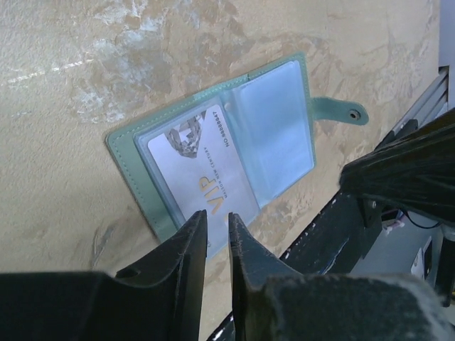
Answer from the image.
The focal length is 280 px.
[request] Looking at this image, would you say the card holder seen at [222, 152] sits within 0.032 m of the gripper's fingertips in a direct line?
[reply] no
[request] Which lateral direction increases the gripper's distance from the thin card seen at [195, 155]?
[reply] right
